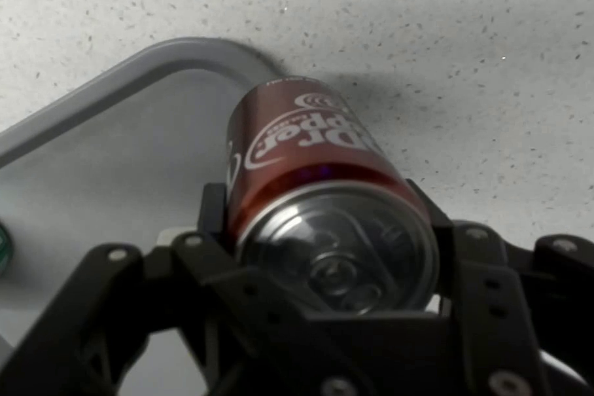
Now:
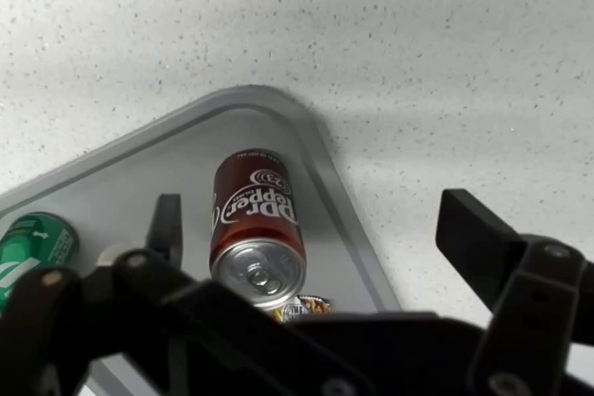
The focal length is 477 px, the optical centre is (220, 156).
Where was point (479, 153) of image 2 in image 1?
[501, 123]
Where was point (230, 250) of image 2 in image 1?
moved
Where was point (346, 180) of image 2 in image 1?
hidden
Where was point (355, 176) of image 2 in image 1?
hidden
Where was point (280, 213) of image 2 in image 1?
moved
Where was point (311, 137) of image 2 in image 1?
hidden
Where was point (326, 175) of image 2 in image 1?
hidden
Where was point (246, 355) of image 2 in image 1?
on the gripper
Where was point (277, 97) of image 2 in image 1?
[231, 49]
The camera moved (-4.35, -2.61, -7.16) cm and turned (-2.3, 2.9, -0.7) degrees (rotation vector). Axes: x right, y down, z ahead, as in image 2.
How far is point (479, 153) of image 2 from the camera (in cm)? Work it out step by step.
Match in image 1: (501, 123)
Lens distortion: small
With the camera's turn undone = (501, 123) rotated by (2.3, -2.9, 0.7) degrees = (471, 108)
Parallax in y = 108 - 153 = -45 px
Pixels from centre = 108 - 156 = -48 px
Depth = (focal length * move down - pixels from centre * move ahead) / parallax = (477 * (-2.61) - (-48) * (-7.16)) / (-45) = (-1244.97 - 343.68) / (-45) = -1588.65 / (-45) = 35.3 cm
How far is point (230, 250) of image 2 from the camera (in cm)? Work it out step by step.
Match in image 1: it moved, so can't triangulate
Depth by eye ~ 26.0 cm
